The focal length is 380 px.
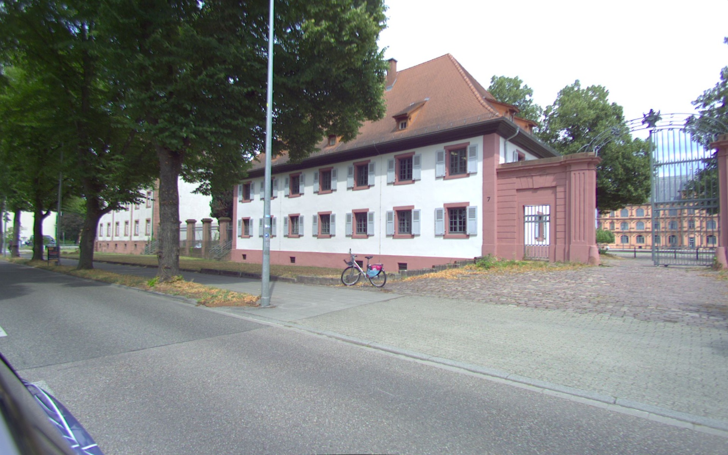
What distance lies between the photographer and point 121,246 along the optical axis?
51520mm

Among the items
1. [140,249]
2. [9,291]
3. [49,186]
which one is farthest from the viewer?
[140,249]

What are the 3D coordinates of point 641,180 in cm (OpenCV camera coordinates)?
(2097, -330, 2801)

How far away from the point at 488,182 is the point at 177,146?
13.3 m

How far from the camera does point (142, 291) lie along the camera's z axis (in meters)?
11.0

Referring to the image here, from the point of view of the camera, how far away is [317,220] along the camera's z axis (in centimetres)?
2569

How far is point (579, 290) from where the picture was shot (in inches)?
378

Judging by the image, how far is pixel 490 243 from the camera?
17683 mm

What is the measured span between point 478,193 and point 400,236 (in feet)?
16.3

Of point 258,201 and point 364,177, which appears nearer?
point 364,177

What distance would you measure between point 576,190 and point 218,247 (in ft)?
96.6

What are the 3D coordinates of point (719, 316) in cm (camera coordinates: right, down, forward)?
(653, 158, 684)

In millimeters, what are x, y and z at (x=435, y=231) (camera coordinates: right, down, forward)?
(4019, 281, 19627)

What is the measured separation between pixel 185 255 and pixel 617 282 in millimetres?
37420

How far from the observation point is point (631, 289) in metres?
9.53

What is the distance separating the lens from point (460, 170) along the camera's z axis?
2308 cm

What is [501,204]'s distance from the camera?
17701mm

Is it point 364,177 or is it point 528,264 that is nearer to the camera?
point 528,264

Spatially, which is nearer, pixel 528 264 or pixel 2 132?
pixel 528 264

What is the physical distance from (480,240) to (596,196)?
5.02 meters

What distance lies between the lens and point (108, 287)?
41.6 feet

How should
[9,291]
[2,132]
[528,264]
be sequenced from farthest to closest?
[2,132] → [528,264] → [9,291]

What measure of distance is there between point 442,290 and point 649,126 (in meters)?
11.2
